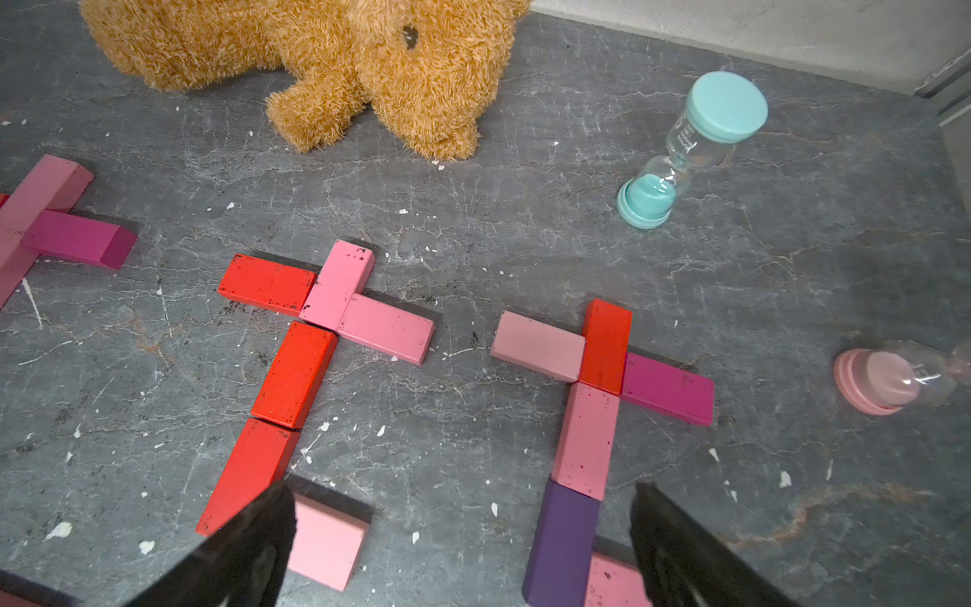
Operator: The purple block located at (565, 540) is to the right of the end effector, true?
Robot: Yes
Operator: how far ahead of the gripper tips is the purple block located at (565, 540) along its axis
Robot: 56 mm
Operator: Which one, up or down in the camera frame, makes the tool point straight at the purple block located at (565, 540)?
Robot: Down
